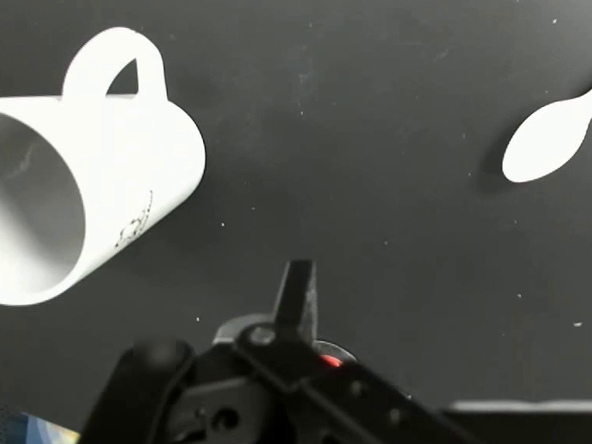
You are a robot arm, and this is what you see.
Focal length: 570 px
1. Locate the mug and estimate the distance from the camera (inches).
<137, 155>, 10 inches
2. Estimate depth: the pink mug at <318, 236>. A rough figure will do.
This photo doesn't show any pink mug.
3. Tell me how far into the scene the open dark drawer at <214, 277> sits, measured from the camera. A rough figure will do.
There isn't an open dark drawer in this view.
4. What's the camera depth reading for pixel <586, 270>? A rough figure will do.
~12 inches
